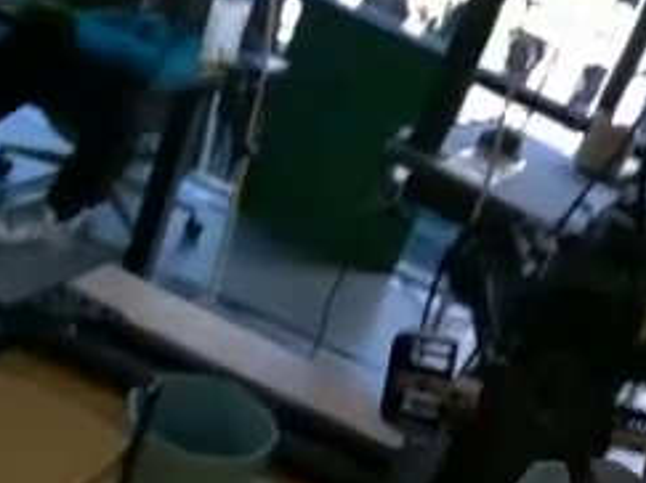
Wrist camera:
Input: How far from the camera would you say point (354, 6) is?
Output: 339 cm
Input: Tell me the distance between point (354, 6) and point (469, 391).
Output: 307 cm
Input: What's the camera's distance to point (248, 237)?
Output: 347 cm
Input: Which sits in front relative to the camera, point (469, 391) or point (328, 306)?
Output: point (469, 391)
